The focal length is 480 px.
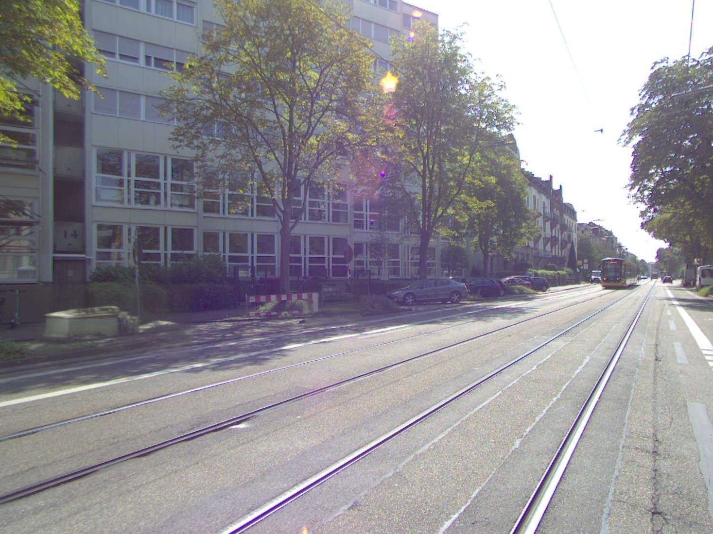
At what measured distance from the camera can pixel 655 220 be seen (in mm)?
58936

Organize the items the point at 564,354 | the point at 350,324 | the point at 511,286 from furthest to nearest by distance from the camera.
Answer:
1. the point at 511,286
2. the point at 350,324
3. the point at 564,354

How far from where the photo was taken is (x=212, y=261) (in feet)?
74.1

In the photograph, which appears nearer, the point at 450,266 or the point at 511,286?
the point at 511,286

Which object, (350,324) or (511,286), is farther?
(511,286)

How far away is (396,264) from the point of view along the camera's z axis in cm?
4133

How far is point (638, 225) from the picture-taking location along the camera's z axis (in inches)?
2950

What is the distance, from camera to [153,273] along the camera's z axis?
894 inches

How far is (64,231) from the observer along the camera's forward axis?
24.4m

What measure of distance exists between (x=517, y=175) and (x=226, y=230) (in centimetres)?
2236

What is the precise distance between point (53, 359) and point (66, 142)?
20.2 meters

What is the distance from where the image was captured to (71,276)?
2456cm

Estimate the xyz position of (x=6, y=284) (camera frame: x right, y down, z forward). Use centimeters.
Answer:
(-1153, 54, 1581)

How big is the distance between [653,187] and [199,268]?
112 ft

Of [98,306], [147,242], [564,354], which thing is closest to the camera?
[564,354]

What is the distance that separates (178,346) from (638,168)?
103 feet

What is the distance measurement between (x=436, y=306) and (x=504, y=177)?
20025mm

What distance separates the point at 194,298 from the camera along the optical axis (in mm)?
20021

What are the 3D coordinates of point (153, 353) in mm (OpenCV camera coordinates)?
(-3840, 1570, 9066)

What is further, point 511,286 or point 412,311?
point 511,286

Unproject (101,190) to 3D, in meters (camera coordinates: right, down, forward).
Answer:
(-13.22, -3.80, 24.89)

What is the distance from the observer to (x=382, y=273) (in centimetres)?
3594

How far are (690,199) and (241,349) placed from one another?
3717cm
